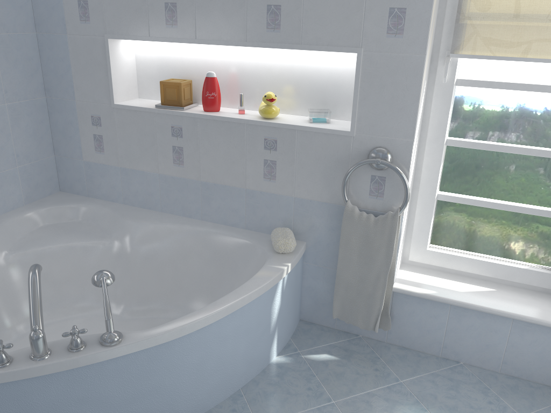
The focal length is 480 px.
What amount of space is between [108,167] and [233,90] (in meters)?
0.83

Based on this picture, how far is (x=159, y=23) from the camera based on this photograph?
2.20 m

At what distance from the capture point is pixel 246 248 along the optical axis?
231 centimetres

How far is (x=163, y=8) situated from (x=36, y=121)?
1.00 metres

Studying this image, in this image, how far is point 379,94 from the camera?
193 cm

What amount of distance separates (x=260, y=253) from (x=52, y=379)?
1.03m

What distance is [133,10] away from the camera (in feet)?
7.33

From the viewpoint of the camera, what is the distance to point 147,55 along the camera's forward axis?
251 centimetres

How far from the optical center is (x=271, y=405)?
6.30 feet

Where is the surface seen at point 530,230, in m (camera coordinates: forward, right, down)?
(2.07, 1.11, 0.10)

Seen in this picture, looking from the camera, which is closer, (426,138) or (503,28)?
(503,28)

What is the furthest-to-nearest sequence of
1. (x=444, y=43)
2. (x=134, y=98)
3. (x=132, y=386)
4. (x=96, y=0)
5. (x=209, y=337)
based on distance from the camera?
(x=134, y=98)
(x=96, y=0)
(x=444, y=43)
(x=209, y=337)
(x=132, y=386)

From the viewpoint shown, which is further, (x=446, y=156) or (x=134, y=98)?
(x=134, y=98)

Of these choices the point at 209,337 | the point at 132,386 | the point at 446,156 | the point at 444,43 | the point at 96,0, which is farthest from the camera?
the point at 96,0

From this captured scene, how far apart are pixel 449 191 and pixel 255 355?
112cm

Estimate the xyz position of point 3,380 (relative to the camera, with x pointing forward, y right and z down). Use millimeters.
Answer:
(1432, -816, 522)

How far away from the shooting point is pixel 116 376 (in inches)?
62.7

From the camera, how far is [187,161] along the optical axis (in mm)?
2404

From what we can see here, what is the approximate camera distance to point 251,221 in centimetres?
238

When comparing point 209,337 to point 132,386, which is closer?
point 132,386

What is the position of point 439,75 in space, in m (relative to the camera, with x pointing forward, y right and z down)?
(1.99, 0.69, -0.55)

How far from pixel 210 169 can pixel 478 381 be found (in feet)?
5.12

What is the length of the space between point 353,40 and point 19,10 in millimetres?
1699
